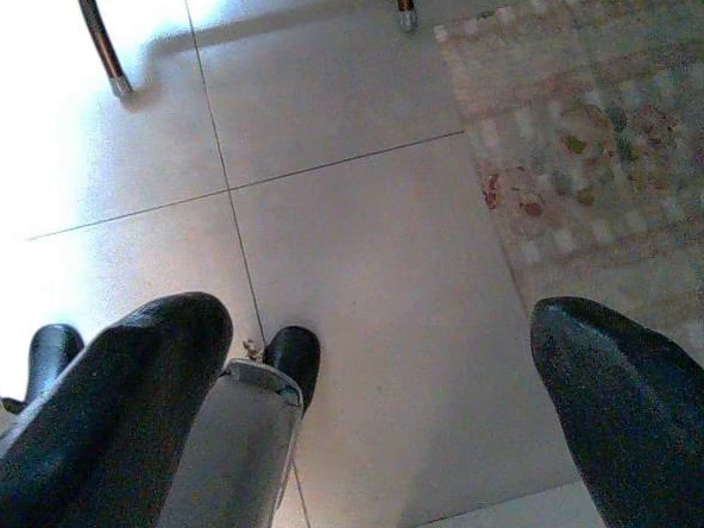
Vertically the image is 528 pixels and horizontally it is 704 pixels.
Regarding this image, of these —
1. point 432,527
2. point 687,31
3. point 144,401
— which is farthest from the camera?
point 687,31

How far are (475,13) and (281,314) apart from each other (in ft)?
1.71

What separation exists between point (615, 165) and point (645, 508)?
719 millimetres

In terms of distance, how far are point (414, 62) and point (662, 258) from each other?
1.460 feet

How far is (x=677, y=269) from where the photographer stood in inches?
26.41

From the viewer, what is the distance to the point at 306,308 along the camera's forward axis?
64.5 centimetres

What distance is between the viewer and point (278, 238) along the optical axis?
0.65m

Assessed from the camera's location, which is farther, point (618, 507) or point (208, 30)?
point (208, 30)

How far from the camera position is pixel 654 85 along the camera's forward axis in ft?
2.29

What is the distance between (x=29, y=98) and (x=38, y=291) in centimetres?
27.7

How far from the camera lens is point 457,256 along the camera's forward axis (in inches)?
26.11

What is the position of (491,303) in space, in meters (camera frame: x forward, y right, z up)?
(0.658, 0.190, -0.054)

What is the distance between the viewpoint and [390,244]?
65.9cm

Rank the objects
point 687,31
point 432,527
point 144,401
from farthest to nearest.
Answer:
point 687,31 → point 432,527 → point 144,401

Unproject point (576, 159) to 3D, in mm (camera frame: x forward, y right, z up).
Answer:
(683, 318, 148)

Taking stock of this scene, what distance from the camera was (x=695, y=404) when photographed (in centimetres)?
6.4

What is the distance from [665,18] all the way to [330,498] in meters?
0.84

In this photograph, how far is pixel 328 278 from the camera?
65.0cm

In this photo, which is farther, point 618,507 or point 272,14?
point 272,14

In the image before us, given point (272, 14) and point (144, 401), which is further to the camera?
point (272, 14)

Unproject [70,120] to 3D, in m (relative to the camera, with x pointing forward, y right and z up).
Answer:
(0.663, -0.397, 0.202)

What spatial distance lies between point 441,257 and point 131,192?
437mm

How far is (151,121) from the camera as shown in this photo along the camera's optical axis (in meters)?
0.66
